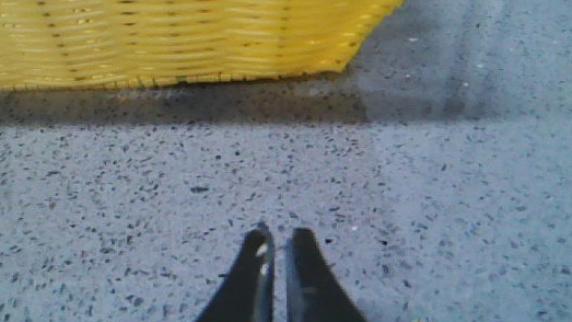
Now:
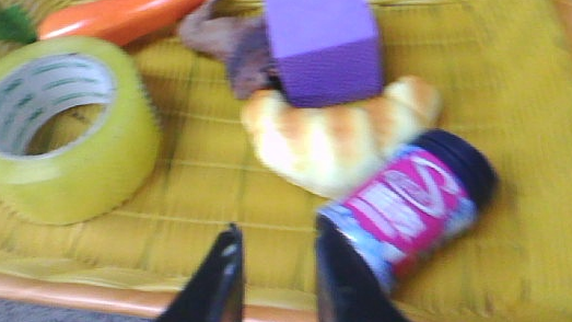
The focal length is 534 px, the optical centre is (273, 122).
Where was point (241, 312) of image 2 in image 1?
on the gripper
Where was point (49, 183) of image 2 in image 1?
out of view
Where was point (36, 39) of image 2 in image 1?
out of view
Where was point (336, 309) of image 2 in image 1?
on the gripper
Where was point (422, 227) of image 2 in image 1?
out of view
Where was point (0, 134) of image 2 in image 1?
out of view
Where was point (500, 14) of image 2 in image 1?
out of view
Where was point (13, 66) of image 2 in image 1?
out of view
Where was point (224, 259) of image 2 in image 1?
on the gripper
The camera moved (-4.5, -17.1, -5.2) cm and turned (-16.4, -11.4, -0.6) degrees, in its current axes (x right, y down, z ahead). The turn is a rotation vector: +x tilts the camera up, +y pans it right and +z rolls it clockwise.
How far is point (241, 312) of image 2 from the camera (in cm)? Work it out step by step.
In image 1: it moves with the camera, so can't triangulate
Depth by eye ≈ 10.2 cm
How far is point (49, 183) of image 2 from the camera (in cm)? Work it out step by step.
In image 1: out of view, so can't triangulate
Depth by eye ≈ 28.9 cm
